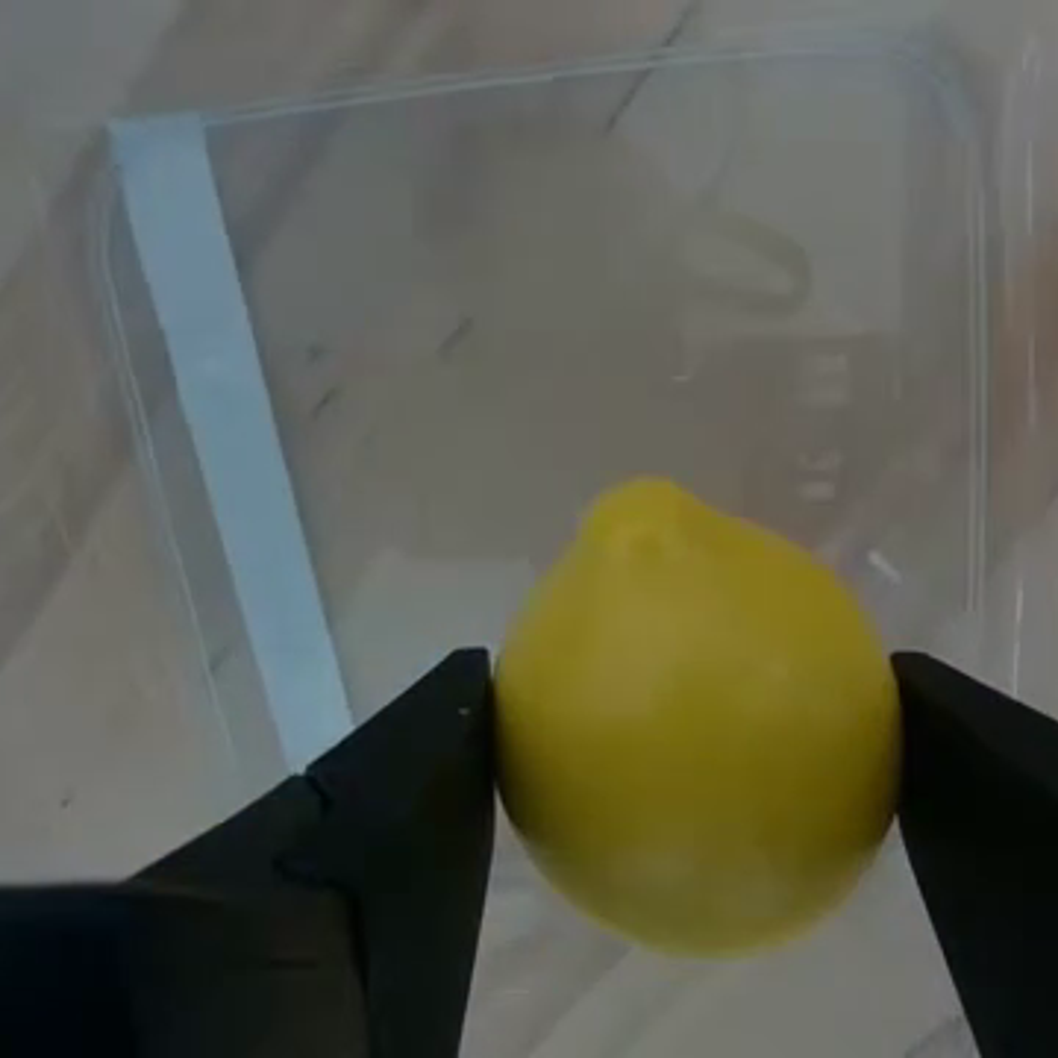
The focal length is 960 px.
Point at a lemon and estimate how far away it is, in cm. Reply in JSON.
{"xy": [695, 677], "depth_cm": 8.4}
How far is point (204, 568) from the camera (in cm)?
14.0
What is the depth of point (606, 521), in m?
0.089
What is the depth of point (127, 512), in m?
0.137
